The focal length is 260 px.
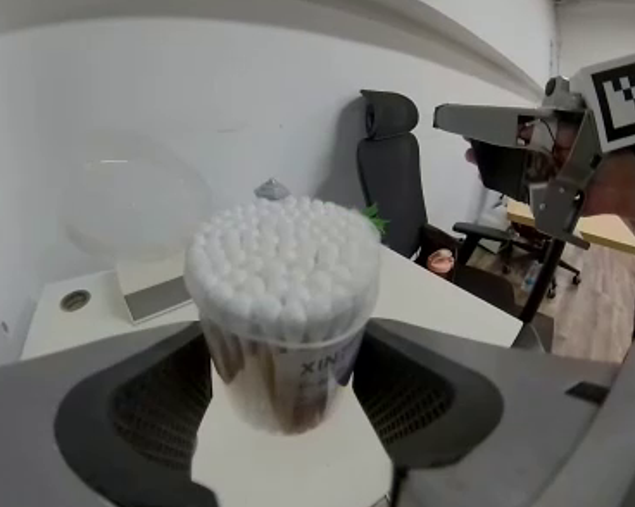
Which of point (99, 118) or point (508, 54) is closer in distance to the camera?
point (99, 118)

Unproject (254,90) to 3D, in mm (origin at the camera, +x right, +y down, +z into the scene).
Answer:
(-165, -435, 591)

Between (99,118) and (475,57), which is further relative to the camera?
(475,57)

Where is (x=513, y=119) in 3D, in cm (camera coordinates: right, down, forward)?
(15.7, -9.4, 16.3)

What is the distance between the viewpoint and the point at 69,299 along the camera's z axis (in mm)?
411

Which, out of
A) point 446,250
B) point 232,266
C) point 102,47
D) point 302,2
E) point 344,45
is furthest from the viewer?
point 446,250

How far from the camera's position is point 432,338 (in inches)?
3.79

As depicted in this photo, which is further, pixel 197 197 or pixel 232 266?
pixel 197 197

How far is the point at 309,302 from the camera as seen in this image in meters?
0.07

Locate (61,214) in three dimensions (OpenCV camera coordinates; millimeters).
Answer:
(-595, -55, 439)

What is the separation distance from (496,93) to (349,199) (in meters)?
1.81

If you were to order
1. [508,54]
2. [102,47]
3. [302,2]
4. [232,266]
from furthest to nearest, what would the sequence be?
[508,54]
[302,2]
[102,47]
[232,266]

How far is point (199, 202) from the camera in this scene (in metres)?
0.65

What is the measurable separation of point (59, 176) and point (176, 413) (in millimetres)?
645

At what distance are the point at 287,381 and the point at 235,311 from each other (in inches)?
1.30

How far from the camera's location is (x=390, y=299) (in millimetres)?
528

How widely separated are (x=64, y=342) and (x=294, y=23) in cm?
94.0

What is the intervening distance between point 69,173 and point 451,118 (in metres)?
0.71

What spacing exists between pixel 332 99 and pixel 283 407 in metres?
0.87

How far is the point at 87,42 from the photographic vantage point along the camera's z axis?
0.30 m

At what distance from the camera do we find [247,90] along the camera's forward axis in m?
0.58

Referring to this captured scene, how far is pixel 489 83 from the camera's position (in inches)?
59.93

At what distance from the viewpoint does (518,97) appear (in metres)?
2.14
